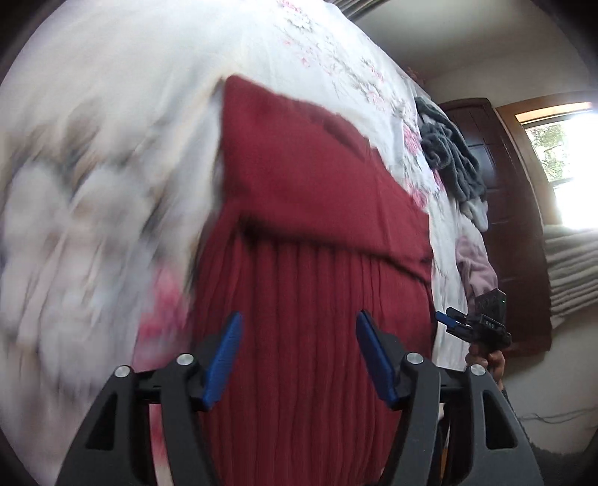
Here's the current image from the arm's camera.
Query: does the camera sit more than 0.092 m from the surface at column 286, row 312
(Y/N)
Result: Y.
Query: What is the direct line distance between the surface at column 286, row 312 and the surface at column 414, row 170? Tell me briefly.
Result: About 0.554 m.
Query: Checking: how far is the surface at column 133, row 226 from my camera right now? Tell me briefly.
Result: It's 0.109 m away.
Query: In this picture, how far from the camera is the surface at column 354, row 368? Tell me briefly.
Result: 0.221 m, roughly.
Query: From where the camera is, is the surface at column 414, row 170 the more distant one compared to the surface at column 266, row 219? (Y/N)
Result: Y.
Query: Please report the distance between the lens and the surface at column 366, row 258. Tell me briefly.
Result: Close to 0.272 m.
